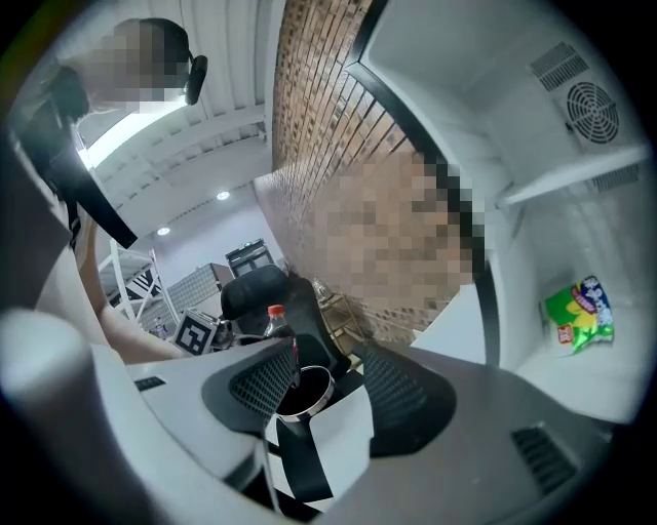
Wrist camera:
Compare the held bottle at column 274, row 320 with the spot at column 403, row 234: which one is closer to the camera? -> held bottle at column 274, row 320
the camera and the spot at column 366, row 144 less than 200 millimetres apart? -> no
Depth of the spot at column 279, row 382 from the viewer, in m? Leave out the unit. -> 0.077
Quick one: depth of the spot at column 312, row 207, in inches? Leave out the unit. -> 50.2
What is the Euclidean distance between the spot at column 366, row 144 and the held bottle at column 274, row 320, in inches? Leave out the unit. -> 26.7
